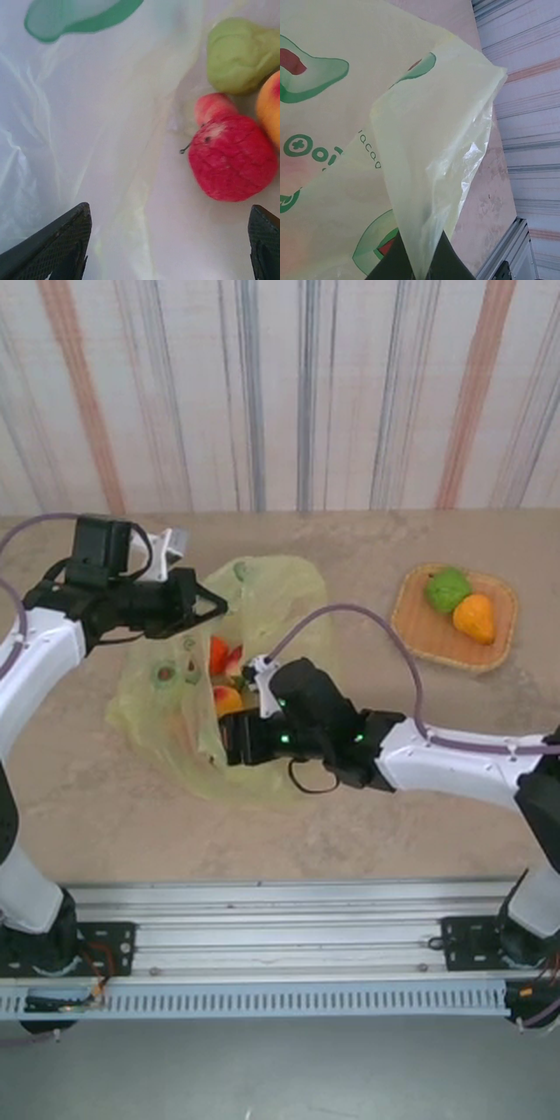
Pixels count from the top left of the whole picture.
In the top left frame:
Q: the red apple at pixel (233,157) how wide
Tell me briefly.
A: Roughly 62 millimetres.
Q: Along the viewing direction, how far away is the green pear at pixel (245,53)? Tell me briefly.
A: The green pear at pixel (245,53) sits about 181 millimetres away.
